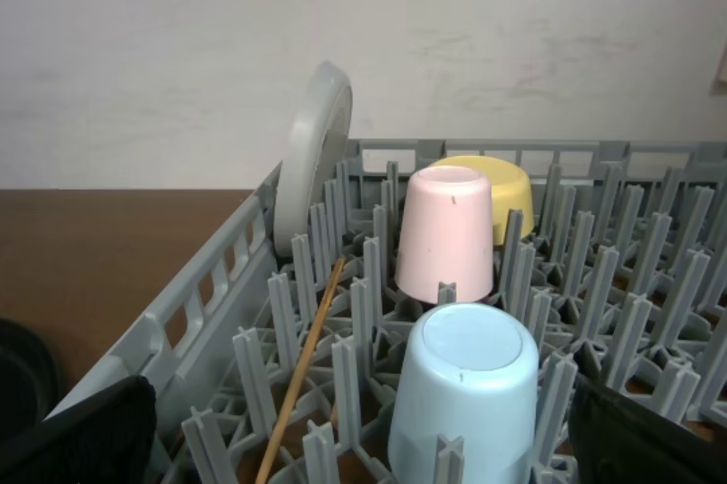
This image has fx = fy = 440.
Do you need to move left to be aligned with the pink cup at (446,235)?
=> No.
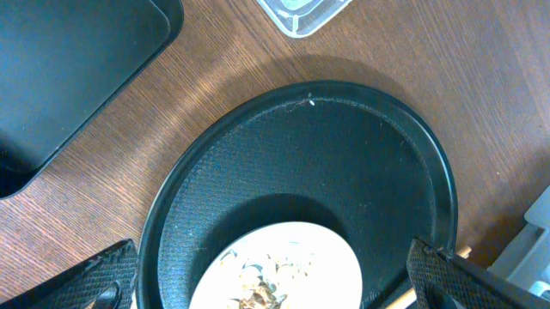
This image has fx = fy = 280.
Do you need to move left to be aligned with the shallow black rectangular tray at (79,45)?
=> Yes.
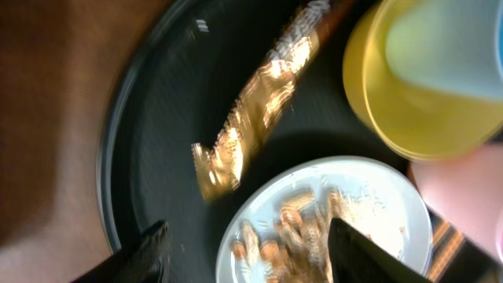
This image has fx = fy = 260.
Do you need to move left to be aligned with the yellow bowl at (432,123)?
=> No.
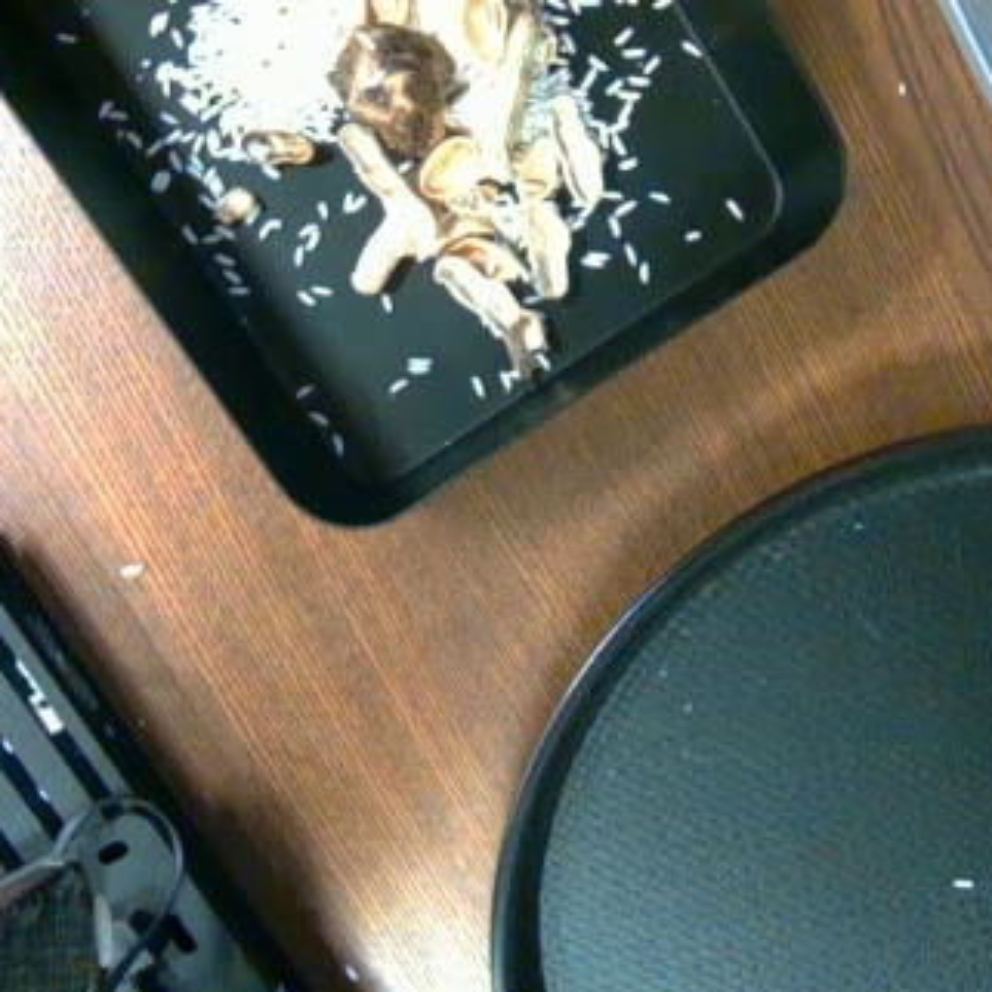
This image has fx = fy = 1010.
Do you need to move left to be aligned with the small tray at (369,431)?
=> Yes.
